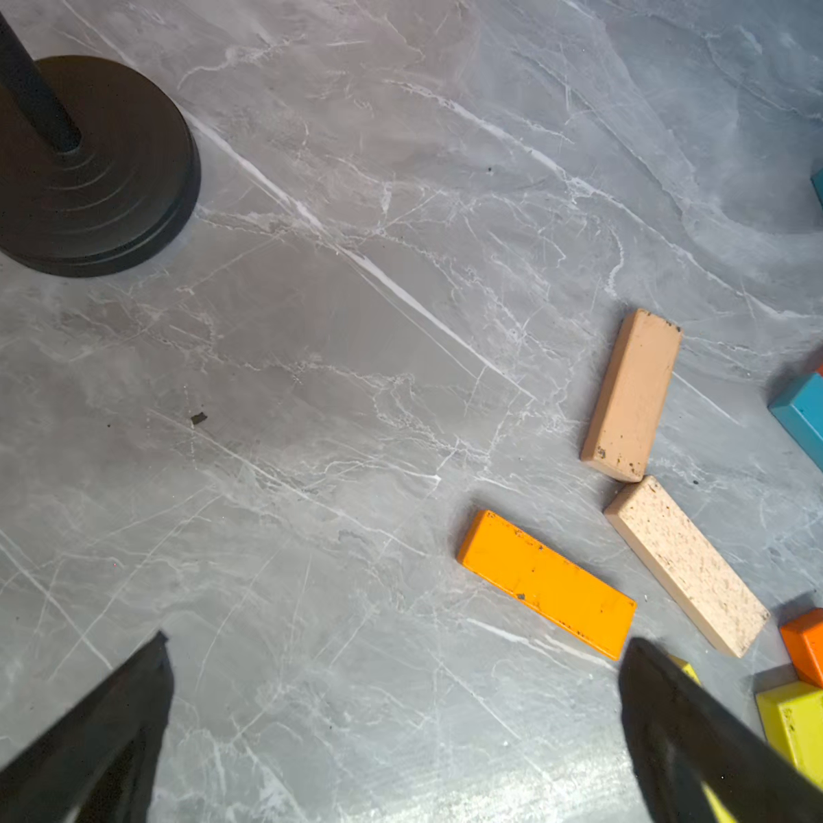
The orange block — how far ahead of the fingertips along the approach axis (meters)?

0.099 m.

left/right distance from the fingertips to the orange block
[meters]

Right: 0.070 m.

